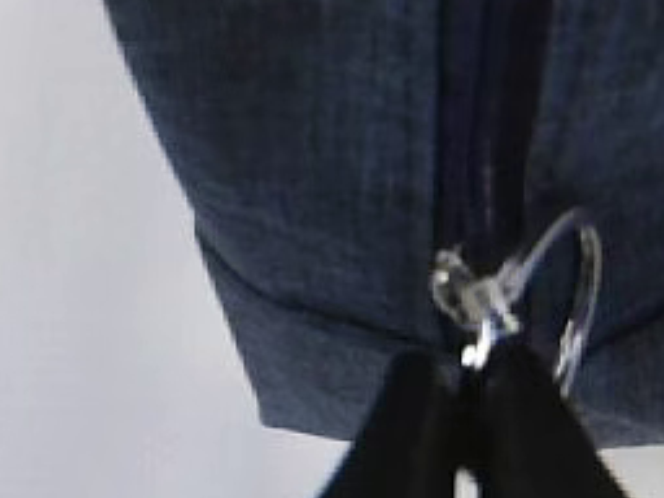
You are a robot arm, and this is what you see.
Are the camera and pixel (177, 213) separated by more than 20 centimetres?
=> Yes.
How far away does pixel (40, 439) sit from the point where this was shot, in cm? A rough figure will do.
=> Roughly 33 centimetres from the viewpoint.
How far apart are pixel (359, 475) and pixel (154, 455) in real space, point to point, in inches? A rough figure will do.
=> Straight line: 9 inches.
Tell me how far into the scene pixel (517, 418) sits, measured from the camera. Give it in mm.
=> 103 millimetres.
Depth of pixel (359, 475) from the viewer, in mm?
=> About 96 millimetres.
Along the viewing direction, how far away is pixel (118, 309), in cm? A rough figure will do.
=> I'd say 33 centimetres.
